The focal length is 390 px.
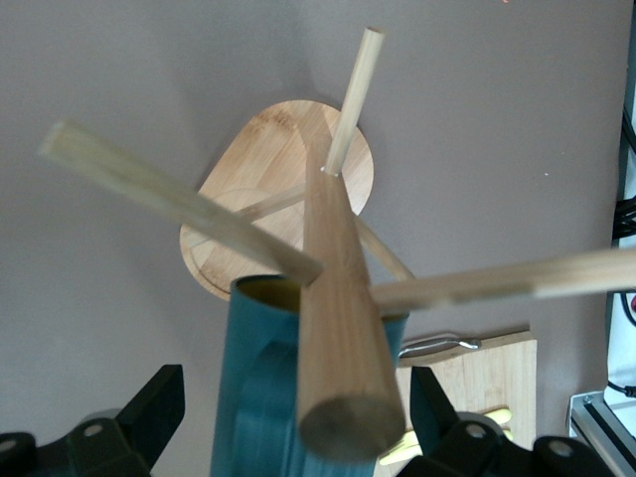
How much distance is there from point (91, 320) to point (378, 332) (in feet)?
1.360

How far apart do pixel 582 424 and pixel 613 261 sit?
51.3cm

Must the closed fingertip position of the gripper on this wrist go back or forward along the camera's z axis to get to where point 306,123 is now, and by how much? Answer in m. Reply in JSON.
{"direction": "forward", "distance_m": 0.164}

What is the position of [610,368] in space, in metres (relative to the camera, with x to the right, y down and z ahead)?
(0.366, 0.159, 0.483)

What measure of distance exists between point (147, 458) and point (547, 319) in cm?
44.2

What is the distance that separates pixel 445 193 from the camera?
368 mm

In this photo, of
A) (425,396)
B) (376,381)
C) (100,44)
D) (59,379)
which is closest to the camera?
(376,381)

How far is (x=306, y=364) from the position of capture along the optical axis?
101mm

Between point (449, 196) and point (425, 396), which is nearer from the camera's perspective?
point (425, 396)

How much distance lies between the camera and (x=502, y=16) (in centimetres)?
30.5

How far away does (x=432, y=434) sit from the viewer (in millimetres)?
119

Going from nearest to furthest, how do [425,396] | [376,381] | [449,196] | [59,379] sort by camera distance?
[376,381], [425,396], [449,196], [59,379]

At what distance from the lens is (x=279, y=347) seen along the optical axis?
0.432 ft

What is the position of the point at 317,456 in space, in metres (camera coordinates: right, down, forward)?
(-0.001, 0.052, 0.092)

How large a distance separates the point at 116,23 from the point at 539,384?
58.2 cm

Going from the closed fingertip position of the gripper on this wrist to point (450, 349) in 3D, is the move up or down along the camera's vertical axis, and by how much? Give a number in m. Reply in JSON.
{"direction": "down", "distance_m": 0.061}

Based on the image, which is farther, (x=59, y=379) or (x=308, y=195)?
(x=59, y=379)

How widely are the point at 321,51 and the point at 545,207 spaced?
0.851 feet

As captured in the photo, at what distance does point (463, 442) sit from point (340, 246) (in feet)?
0.250

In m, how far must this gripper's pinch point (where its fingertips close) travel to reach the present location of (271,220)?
0.221

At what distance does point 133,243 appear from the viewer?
382mm

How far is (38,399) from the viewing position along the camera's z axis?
46.8 centimetres

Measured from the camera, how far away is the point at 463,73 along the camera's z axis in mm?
322

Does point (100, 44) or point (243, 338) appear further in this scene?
point (100, 44)

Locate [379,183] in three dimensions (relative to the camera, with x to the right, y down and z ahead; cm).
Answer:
(5.4, -5.6, 36.2)

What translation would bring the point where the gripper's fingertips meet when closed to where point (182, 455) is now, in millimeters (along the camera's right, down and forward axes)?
(-178, 227, 355)

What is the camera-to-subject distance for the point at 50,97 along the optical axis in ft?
1.052
